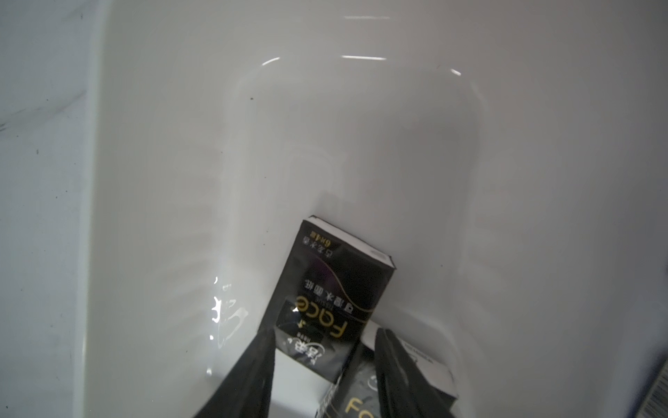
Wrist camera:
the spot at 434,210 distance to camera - 116 millimetres
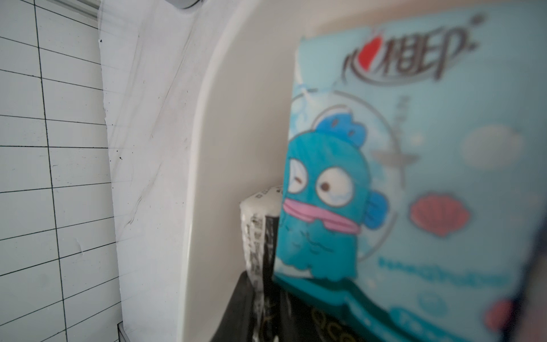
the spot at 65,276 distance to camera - 404 millimetres
